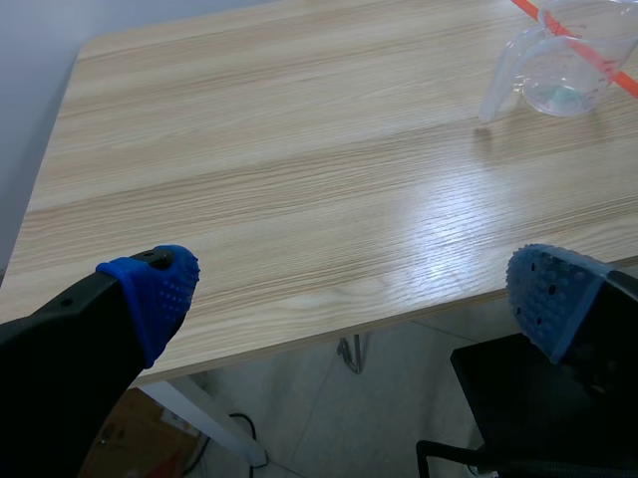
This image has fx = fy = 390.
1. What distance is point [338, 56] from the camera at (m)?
Looks like 0.52 m.
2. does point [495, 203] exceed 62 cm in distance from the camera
nope
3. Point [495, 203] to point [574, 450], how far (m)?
Somewhere around 0.31 m.
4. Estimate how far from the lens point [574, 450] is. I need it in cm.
It's roughly 43 cm from the lens.
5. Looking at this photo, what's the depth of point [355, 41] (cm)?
Roughly 54 cm.
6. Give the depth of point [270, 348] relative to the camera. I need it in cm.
I'd say 29 cm.
